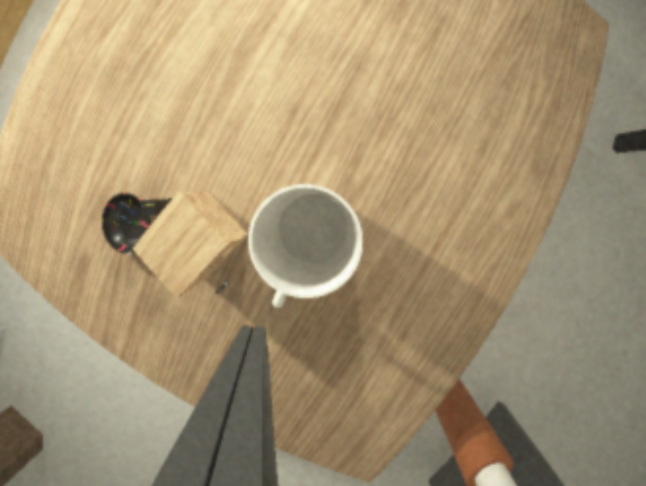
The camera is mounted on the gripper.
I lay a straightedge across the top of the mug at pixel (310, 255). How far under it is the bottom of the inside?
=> Approximately 12 cm
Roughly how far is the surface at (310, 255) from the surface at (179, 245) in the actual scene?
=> Approximately 15 cm
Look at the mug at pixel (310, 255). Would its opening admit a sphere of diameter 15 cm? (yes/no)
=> No
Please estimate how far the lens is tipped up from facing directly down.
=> Approximately 8°
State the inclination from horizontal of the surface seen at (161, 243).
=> Approximately 0°
